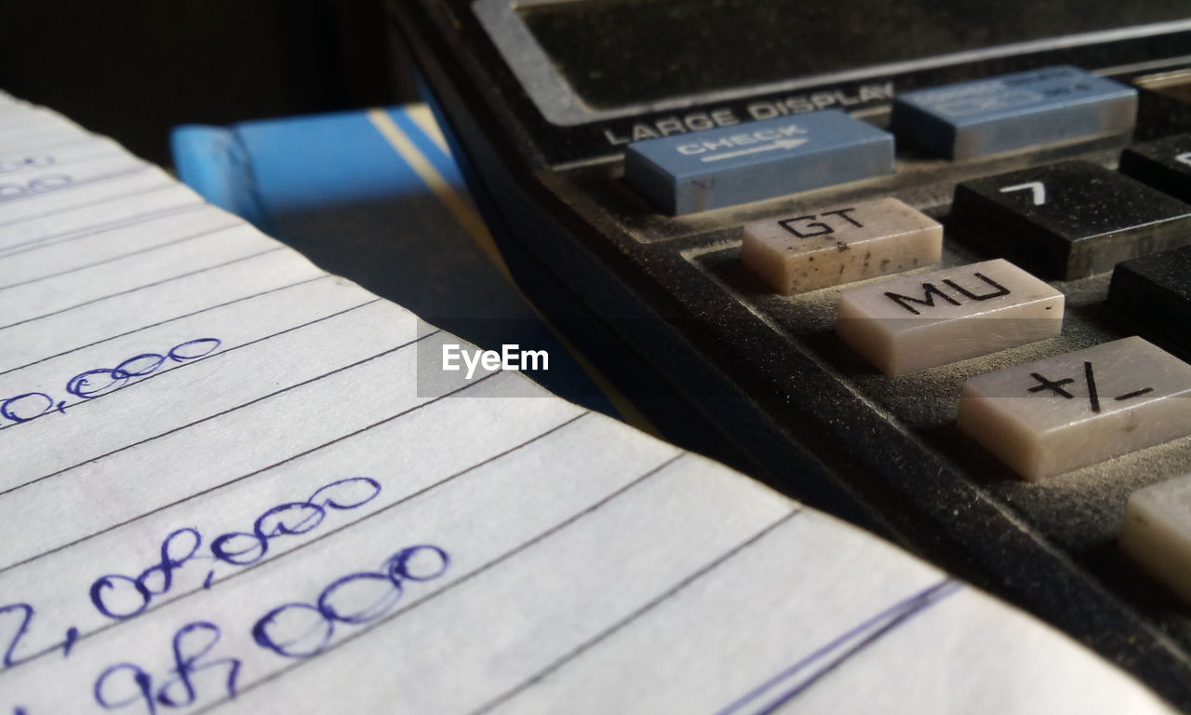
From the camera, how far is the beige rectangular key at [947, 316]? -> Close to 96 millimeters.
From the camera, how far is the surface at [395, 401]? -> 93 millimeters, roughly.
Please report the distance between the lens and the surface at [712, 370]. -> 97 millimeters.
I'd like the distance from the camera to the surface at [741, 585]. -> Roughly 78 millimeters from the viewpoint.
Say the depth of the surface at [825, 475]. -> Approximately 88 millimeters.
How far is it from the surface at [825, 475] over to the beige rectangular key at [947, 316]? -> 14 millimeters or so.
